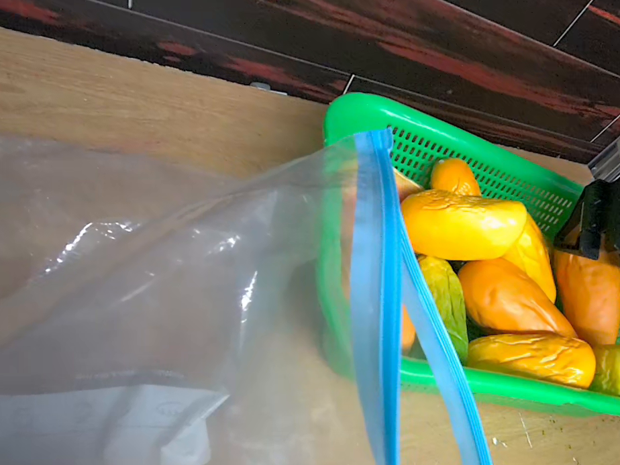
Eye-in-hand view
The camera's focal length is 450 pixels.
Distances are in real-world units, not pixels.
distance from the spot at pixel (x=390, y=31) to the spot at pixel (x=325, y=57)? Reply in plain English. They're about 74 mm apart.
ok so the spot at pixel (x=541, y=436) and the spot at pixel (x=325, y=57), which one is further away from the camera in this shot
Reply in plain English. The farther one is the spot at pixel (x=325, y=57).
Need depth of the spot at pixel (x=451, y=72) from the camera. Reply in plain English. 556 mm or so.
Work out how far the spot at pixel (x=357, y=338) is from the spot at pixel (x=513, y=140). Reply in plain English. 658 mm
